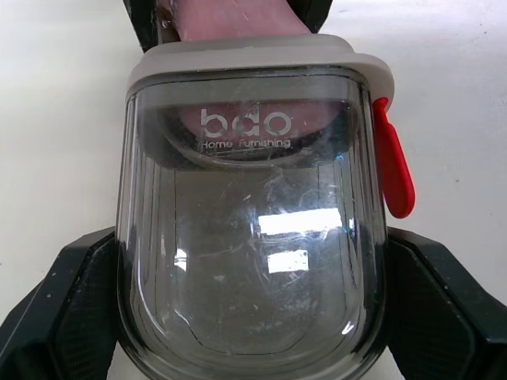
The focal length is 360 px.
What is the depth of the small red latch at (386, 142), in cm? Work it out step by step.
True size ~ 3.5 cm
Endpoints: (376, 100), (405, 217)
Size in pixels = sqrt((405 - 376)**2 + (217 - 100)**2) = 121 px
Depth = focal length * true size / size in pixels = 360 * 3.5 / 121 = 10.4 cm
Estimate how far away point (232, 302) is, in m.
0.082
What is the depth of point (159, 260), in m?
0.083
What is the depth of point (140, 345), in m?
0.080
